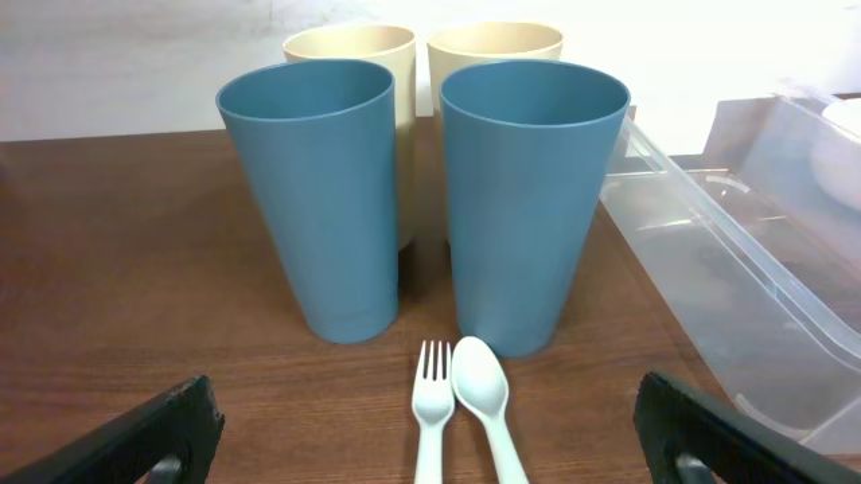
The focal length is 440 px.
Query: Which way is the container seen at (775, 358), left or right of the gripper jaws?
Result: right
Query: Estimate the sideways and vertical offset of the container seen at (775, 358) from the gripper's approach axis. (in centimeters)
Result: 16.7 cm right, then 7.0 cm down
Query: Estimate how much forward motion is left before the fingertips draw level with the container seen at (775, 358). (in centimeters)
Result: ~9.3 cm
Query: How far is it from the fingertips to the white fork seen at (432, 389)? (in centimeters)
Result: ~18.1 cm
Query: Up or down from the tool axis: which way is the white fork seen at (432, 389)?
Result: down
